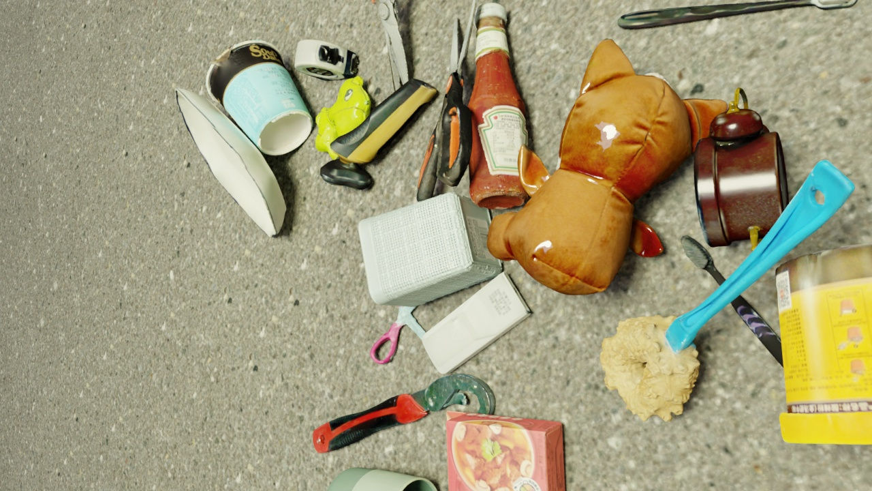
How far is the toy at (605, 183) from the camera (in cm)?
51.7
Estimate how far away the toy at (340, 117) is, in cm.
76.9
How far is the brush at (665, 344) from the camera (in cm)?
44.3
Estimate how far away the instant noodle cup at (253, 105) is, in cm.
81.9
